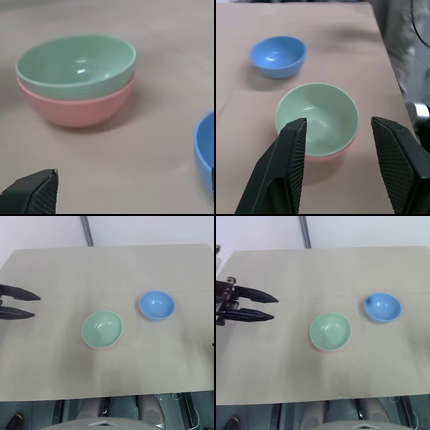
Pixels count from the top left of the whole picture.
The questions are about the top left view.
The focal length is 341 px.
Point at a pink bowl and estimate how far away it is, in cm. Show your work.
Location: (76, 108)
Opposite edges: (30, 103), (124, 100)
Apparent size = √((124 − 30)² + (103 − 100)²) = 94 px
True size ≈ 9.7 cm
Distance = focal length × true size / apparent size = 341 × 9.7 / 94 = 35.2 cm
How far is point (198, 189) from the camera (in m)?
0.313
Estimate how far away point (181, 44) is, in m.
0.542
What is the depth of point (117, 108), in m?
0.365
